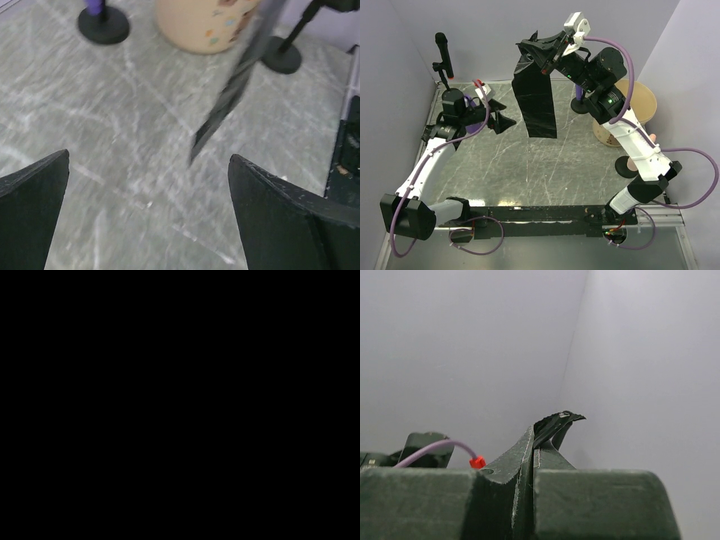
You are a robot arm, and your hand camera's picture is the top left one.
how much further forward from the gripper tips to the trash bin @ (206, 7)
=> 39.1 cm.
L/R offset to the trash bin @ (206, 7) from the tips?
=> 8.4 cm to the right.
